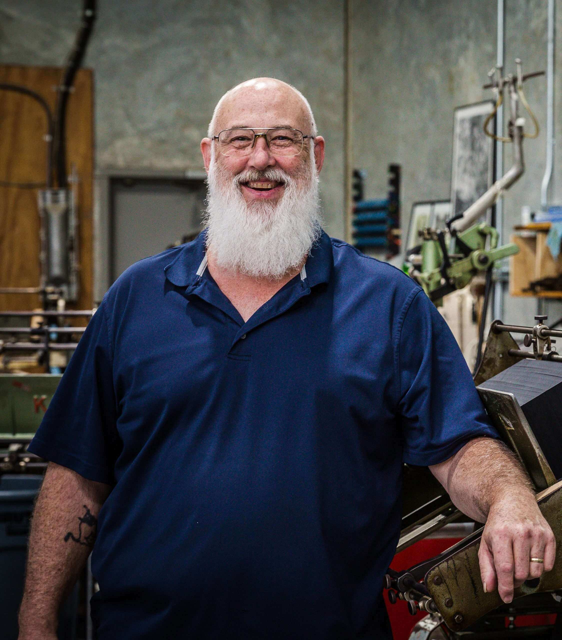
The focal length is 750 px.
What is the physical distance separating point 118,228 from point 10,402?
15.9 ft

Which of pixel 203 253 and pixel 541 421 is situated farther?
pixel 203 253

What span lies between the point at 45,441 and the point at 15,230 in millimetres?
5803

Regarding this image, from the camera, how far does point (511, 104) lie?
3.64 metres

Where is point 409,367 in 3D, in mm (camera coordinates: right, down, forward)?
(232, 86, 1357)

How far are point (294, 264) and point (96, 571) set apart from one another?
2.27ft

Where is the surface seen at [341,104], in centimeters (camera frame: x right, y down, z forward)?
(62, -218, 760)

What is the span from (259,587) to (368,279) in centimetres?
59

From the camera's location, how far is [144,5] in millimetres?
7047

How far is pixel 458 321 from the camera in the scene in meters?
4.78

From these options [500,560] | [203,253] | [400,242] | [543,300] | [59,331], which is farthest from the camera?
[400,242]

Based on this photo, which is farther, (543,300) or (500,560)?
(543,300)

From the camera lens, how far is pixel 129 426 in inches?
54.8

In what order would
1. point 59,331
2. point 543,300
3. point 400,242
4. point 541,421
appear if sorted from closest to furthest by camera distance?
point 541,421 → point 59,331 → point 543,300 → point 400,242

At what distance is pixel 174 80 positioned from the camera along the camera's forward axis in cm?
712

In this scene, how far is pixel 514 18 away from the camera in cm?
478

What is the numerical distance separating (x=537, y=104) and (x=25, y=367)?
3.85m

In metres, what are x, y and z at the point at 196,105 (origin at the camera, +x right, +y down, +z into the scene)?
(-0.81, -2.05, 7.20)

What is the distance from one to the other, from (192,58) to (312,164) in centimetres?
604

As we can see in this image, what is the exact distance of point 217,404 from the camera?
1334mm

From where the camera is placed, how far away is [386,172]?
6820mm

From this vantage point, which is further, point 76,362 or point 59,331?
point 59,331

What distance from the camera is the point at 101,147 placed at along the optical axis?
7.00 metres
